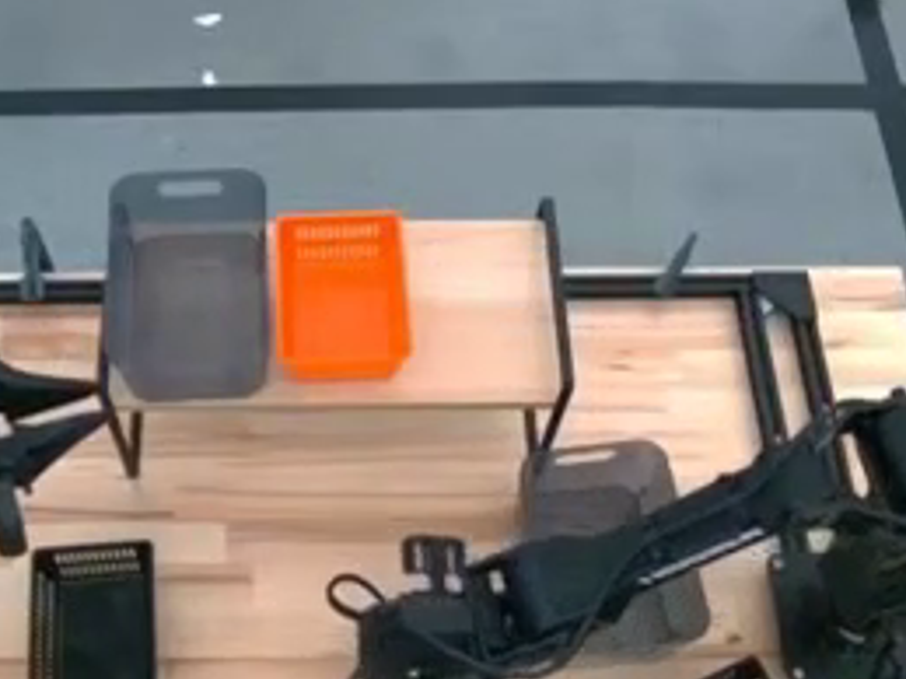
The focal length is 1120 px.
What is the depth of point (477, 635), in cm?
79.7
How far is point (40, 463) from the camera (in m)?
0.785
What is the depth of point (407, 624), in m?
0.780
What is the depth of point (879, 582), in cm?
87.7
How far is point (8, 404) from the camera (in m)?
0.798
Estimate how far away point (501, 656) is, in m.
0.794
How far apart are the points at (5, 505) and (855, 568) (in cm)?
65.7
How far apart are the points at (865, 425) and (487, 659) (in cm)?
29.3
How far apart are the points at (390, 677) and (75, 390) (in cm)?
30.5
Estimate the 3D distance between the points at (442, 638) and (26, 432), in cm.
32.4
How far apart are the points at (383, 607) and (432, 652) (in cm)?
4.9
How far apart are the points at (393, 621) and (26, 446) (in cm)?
28.3
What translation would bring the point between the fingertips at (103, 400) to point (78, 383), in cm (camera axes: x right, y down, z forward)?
-1.7, -1.2, -0.5
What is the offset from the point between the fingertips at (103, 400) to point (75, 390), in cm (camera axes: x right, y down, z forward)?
-2.0, -0.7, -0.2
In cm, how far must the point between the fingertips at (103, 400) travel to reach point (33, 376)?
5.1
